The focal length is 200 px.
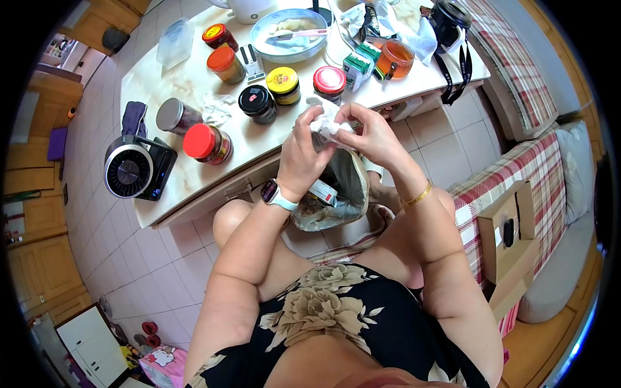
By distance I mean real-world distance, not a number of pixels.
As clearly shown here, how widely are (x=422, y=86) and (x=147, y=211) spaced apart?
35.75 inches

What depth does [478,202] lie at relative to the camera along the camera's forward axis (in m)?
0.48

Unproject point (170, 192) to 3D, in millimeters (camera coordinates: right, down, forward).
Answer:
(-394, -36, 466)

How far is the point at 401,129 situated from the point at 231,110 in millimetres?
743

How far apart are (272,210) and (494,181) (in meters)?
0.77

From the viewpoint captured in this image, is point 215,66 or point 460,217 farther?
point 460,217

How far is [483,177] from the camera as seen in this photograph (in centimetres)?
53.1

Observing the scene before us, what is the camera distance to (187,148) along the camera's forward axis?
342 millimetres

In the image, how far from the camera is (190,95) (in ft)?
1.44

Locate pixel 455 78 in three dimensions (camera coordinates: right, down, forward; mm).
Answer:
(459, -396, 392)

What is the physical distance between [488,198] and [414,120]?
520mm

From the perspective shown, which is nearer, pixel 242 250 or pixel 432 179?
pixel 242 250

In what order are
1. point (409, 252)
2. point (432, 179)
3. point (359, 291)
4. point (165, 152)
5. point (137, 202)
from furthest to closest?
point (432, 179) → point (137, 202) → point (165, 152) → point (409, 252) → point (359, 291)

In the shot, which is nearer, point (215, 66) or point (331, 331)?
point (331, 331)

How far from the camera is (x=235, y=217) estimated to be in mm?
397

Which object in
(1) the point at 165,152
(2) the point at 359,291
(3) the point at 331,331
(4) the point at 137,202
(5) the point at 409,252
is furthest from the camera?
(4) the point at 137,202

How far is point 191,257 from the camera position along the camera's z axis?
93.5 cm

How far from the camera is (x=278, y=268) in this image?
43.9cm

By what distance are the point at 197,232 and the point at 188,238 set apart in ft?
0.25

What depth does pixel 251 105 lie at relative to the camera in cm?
34.5

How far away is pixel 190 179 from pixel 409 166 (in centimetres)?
50.6

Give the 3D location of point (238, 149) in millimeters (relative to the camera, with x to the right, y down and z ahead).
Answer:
(-170, -137, 450)

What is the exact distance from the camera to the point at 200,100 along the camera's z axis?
441mm
